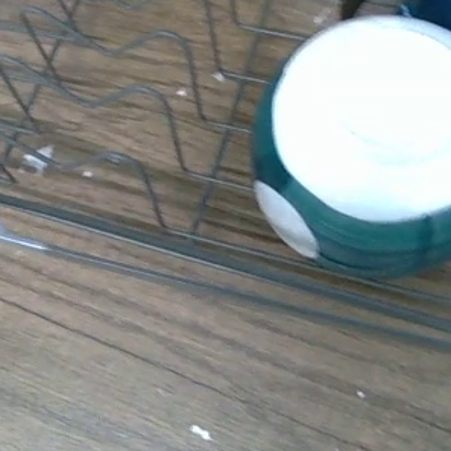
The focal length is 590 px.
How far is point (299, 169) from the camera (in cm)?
23.0
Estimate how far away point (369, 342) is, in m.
0.272
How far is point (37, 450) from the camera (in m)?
0.277
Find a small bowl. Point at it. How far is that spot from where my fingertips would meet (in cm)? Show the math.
Where the fingertips would meet: at (193, 397), depth ≈ 9.5 cm
Small bowl: at (387, 131), depth ≈ 21.8 cm
Forward = object depth - fingertip depth = 21.8 - 9.5 = 12.3 cm
Right of the fingertips ≈ 7.3 cm
Down from the fingertips ≈ -5.4 cm
Distance = √(forward² + right² + down²) = √(12.3² + 7.3² + (-5.4)²) = 15.3 cm
